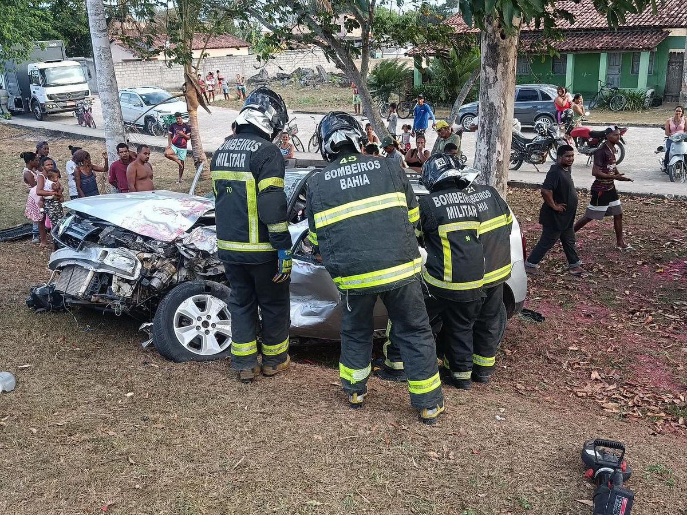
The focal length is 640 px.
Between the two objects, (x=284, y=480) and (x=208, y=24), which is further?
(x=208, y=24)

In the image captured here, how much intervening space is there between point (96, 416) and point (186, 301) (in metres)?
1.12

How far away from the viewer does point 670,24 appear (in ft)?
82.7

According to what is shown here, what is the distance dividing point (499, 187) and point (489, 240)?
12.5 feet

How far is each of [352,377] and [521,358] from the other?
7.10 feet

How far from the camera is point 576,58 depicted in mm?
27281

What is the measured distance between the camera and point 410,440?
3863 mm

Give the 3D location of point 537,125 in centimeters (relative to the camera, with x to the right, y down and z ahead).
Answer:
(565, -384, 1873)

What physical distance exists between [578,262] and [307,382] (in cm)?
454

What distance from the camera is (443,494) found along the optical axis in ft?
11.1

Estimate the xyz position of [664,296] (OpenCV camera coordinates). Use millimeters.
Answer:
(3503, 427, 7008)

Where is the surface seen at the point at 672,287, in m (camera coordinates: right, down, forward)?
(3.71, 0.34, 7.25)

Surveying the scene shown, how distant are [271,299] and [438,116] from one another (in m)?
22.6

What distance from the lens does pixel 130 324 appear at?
589cm

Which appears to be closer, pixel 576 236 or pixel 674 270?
pixel 674 270

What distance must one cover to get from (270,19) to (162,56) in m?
34.7

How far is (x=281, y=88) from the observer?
38406mm

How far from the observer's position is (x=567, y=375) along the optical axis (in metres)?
5.43

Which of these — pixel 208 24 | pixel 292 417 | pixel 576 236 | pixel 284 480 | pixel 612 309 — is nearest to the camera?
pixel 284 480

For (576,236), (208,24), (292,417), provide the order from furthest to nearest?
(208,24) → (576,236) → (292,417)

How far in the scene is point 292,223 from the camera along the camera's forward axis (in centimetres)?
527

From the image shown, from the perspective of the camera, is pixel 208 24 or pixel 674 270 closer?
pixel 674 270

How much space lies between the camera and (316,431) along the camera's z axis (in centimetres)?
397
